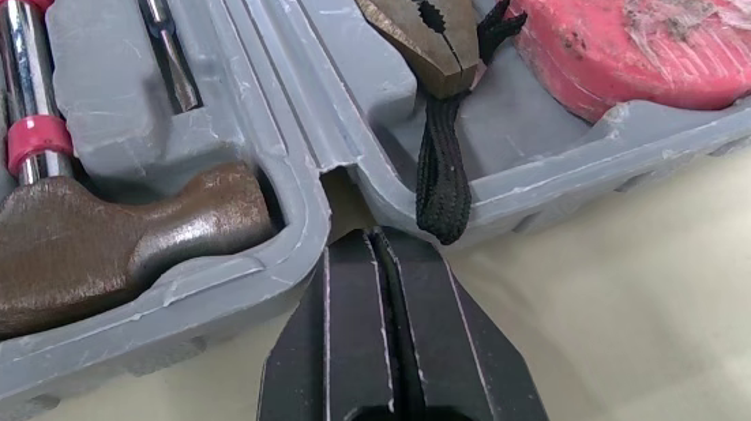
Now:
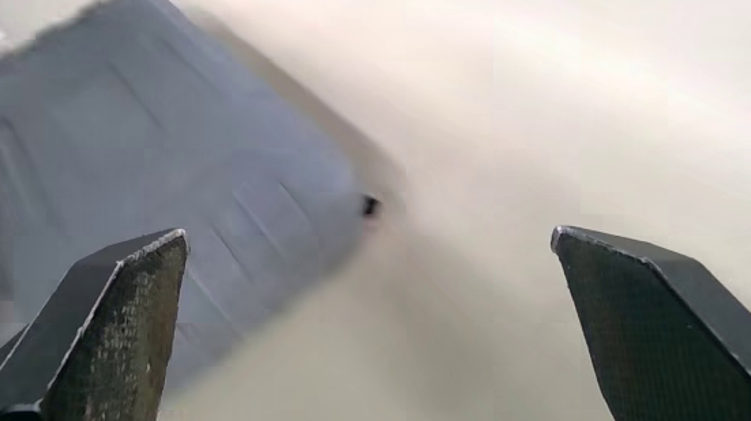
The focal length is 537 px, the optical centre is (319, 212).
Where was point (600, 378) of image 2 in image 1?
on the gripper
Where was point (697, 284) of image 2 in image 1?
on the gripper
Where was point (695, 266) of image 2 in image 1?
on the gripper
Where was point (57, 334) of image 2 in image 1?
on the gripper
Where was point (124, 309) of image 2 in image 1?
on the gripper
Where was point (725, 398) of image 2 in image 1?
on the gripper
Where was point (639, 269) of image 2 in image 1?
on the gripper
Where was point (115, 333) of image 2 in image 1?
on the gripper
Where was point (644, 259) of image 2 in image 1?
on the gripper
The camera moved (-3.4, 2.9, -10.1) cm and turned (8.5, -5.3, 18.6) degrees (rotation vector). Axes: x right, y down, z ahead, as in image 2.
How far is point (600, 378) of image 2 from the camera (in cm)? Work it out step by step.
Match in image 1: it moves with the camera, so can't triangulate
Depth by eye ≈ 8.5 cm
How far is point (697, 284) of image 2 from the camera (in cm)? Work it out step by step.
Match in image 1: it moves with the camera, so can't triangulate
Depth by eye ≈ 6.8 cm
